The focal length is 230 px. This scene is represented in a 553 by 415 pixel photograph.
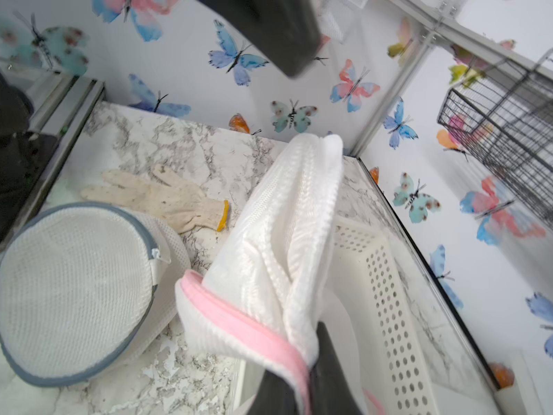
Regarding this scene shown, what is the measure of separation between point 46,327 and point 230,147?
426 mm

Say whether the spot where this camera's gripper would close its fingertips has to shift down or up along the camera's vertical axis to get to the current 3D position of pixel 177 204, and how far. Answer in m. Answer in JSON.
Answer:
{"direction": "up", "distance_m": 0.055}

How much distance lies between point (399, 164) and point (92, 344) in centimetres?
73.0

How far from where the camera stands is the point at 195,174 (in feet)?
1.593

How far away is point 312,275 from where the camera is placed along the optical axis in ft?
0.262

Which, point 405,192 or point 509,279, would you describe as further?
point 405,192

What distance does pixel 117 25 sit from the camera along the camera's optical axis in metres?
0.497

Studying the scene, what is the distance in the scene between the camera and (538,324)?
1.232 feet

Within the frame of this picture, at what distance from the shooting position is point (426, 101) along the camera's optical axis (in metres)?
0.588

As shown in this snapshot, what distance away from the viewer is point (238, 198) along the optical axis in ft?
1.588

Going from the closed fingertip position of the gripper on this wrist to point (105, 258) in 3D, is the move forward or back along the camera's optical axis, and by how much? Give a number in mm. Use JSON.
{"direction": "forward", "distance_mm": 168}

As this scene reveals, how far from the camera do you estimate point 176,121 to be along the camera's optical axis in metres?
0.569

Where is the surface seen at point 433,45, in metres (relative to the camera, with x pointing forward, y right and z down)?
(0.563, 0.407, -0.392)

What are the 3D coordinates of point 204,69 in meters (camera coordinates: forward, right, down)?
(0.577, -0.170, -0.312)

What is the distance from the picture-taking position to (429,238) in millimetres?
571

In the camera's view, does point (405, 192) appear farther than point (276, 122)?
No

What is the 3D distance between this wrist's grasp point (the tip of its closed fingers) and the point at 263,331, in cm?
3.2

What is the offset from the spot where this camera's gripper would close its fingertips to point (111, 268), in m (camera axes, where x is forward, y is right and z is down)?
(0.165, -0.181, 0.009)

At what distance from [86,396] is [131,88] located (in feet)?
1.880

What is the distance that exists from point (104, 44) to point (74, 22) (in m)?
0.049

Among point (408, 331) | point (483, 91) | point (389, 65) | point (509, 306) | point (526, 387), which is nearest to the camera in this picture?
point (526, 387)

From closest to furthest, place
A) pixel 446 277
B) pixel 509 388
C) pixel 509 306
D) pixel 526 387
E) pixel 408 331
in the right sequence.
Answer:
1. pixel 526 387
2. pixel 408 331
3. pixel 509 388
4. pixel 509 306
5. pixel 446 277

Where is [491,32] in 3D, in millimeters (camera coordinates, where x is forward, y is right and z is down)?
(454, 461, -351)

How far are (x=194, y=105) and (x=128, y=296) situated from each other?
51.8 centimetres

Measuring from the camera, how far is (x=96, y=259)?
0.871ft

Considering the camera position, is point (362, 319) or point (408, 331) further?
point (362, 319)

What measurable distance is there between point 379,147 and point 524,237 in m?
0.426
